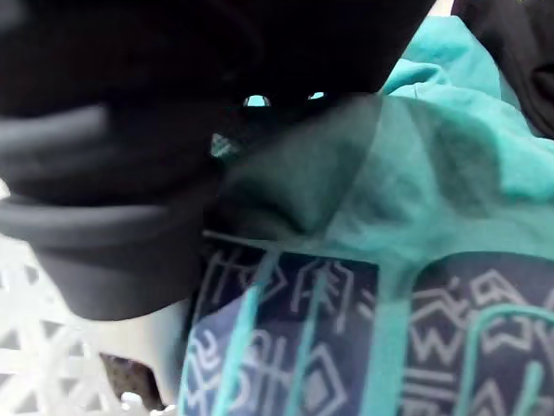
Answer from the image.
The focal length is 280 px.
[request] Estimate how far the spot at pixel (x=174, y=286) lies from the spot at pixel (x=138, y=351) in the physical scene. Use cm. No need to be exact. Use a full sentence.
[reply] The straight-line distance between the spot at pixel (x=138, y=351) and the spot at pixel (x=174, y=286) is 2 centimetres.
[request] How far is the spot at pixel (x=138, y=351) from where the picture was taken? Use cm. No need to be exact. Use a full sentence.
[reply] The picture puts the spot at pixel (x=138, y=351) at a depth of 7 centimetres.
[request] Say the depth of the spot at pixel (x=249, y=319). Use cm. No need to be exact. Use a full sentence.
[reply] Relative to the camera, the spot at pixel (x=249, y=319) sits at a depth of 6 centimetres.
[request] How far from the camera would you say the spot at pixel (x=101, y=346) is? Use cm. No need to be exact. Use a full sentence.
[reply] In camera coordinates, the spot at pixel (x=101, y=346) has a depth of 7 centimetres.
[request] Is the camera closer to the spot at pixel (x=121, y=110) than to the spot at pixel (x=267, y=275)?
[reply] Yes
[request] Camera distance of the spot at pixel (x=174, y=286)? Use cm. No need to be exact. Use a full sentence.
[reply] From where the picture was taken, the spot at pixel (x=174, y=286) is about 6 centimetres away.
